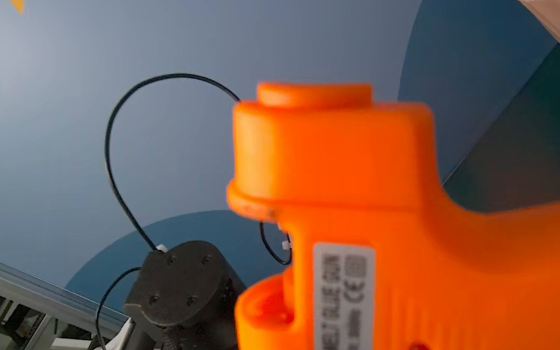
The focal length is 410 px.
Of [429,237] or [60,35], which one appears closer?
[429,237]

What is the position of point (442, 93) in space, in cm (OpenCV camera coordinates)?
(25.6, -11.6, 63.7)

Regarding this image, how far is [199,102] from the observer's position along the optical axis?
24.60 inches

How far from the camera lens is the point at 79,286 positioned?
72.0 cm

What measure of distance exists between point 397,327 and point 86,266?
0.745m

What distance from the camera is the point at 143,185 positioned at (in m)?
0.664

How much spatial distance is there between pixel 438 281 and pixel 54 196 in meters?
0.709

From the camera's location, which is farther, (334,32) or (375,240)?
(334,32)

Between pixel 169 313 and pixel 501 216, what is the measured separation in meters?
0.227

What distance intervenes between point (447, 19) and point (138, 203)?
537 mm

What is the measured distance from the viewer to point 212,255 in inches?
10.34

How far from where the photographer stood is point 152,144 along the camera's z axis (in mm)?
643

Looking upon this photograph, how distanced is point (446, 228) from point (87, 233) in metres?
0.719

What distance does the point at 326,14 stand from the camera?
1.956 feet

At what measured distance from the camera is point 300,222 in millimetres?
60

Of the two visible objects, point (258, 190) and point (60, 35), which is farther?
point (60, 35)

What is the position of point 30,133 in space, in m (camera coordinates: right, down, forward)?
(-0.355, -0.050, 0.627)

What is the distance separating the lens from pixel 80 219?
2.222 feet

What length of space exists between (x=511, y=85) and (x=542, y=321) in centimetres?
68.3

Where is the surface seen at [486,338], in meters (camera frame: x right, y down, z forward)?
(0.031, 0.023, 0.057)

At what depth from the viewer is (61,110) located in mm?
620
